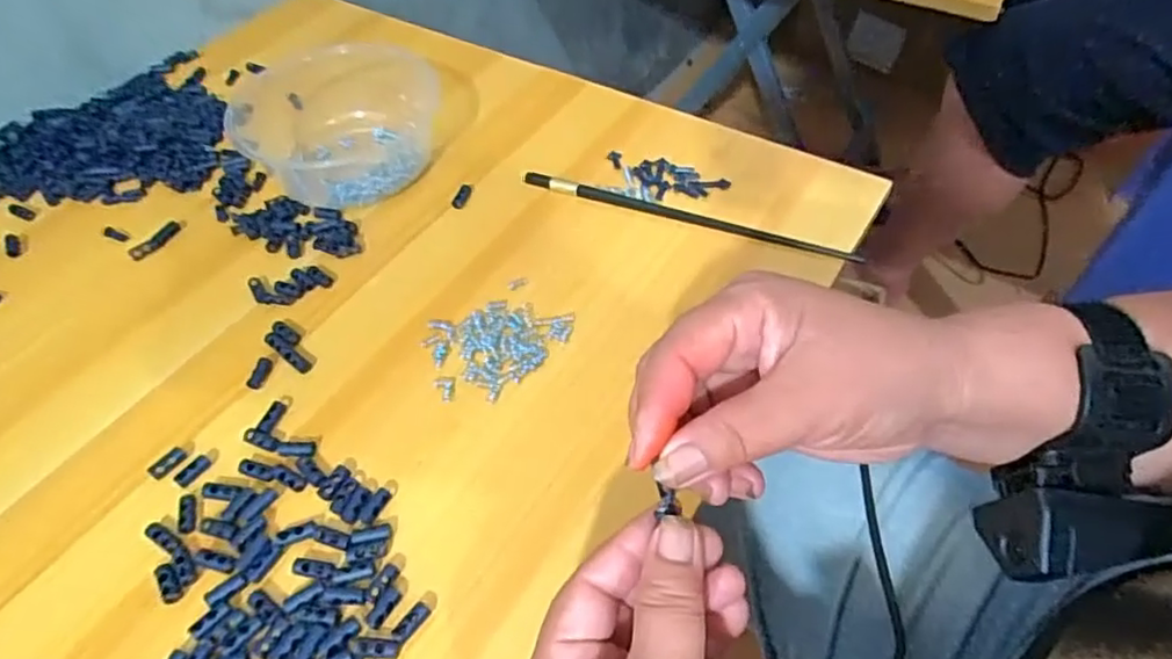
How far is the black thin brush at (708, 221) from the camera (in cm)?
47.0
